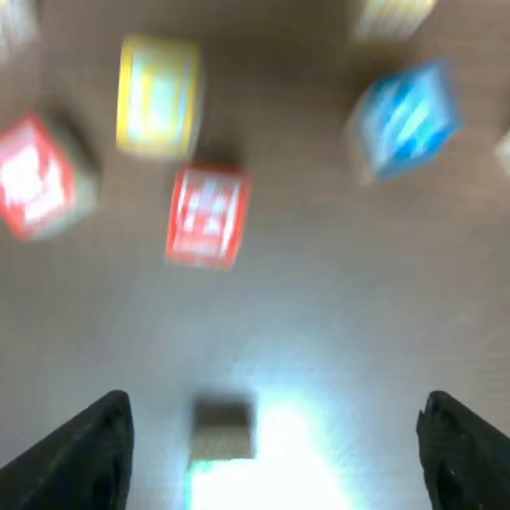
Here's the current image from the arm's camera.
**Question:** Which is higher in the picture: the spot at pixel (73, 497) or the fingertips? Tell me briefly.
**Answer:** In the picture, the fingertips appear higher than the spot at pixel (73, 497).

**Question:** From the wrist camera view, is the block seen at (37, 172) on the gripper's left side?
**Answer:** yes

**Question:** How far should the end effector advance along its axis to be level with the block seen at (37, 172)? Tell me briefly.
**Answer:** Approx. 10.5 centimeters.

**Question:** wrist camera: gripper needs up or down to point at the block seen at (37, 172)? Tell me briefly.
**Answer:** Up.

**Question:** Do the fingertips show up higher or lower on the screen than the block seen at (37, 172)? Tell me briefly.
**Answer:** In the photo, the fingertips appear lower than the block seen at (37, 172).

